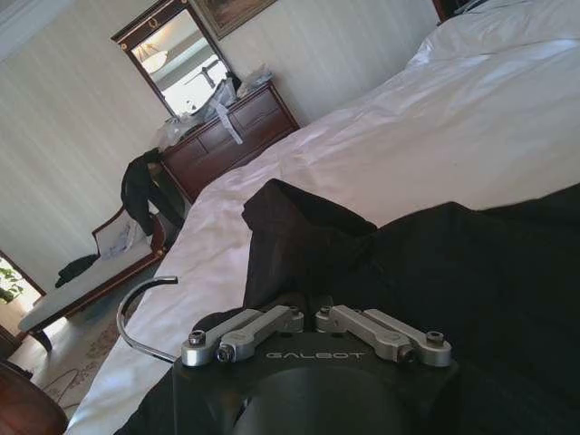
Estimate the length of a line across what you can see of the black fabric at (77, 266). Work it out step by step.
Physical size ≈ 41.9 cm
Edges: (59, 278), (96, 255)
Apparent size = sqrt((96 - 59)^2 + (278 - 255)^2) = 44 px
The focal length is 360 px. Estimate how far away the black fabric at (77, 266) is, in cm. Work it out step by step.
Distance = focal length * physical size / apparent size = 360 * 41.9 / 44 = 342.8 cm
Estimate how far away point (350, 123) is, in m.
1.116
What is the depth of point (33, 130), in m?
3.308
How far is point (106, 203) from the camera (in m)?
3.572
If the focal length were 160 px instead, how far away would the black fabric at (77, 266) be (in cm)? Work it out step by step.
Distance = focal length * physical size / apparent size = 160 * 41.9 / 44 = 152.4 cm
